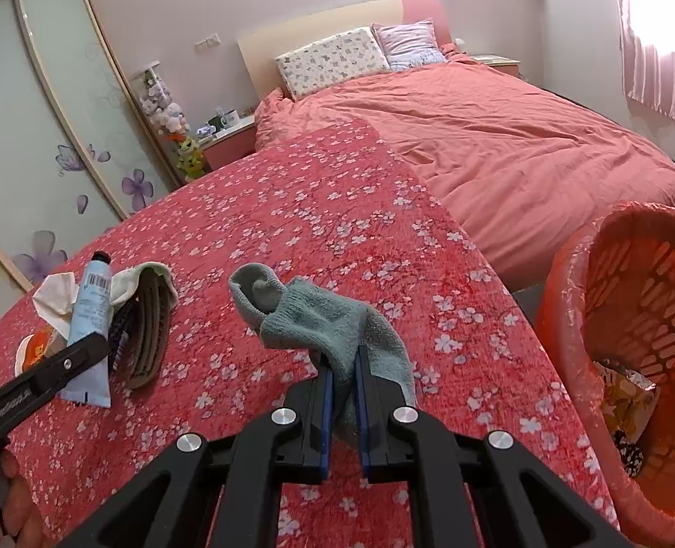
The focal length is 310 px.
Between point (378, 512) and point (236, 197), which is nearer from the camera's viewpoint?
point (378, 512)

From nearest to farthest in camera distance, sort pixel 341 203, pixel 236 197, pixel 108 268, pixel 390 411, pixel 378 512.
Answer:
pixel 390 411, pixel 378 512, pixel 108 268, pixel 341 203, pixel 236 197

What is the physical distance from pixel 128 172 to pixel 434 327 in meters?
2.005

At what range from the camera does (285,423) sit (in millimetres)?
68

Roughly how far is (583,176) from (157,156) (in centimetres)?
243.2

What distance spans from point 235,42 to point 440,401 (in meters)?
2.280

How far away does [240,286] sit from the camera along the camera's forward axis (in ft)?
0.450

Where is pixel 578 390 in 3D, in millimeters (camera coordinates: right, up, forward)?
(118, -57, 108)

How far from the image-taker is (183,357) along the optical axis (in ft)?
0.620

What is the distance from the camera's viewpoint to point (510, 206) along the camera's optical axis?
21.27 inches

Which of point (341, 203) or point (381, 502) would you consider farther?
point (341, 203)

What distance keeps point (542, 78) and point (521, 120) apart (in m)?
2.149

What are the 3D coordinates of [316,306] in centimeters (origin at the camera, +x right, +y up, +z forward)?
(-0.8, -1.2, 11.3)

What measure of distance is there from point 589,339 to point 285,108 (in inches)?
66.54

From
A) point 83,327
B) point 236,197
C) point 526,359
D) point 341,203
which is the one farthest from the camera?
point 236,197

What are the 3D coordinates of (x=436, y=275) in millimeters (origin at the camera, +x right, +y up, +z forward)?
(59, -1, 177)

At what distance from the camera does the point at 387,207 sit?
23.5 cm

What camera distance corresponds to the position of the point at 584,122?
2.419ft

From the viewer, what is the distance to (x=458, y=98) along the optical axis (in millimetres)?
1082

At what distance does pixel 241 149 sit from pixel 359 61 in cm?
93.2

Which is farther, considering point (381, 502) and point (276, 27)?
point (276, 27)

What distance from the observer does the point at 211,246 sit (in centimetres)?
27.5

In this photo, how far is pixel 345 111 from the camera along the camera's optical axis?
50.16 inches
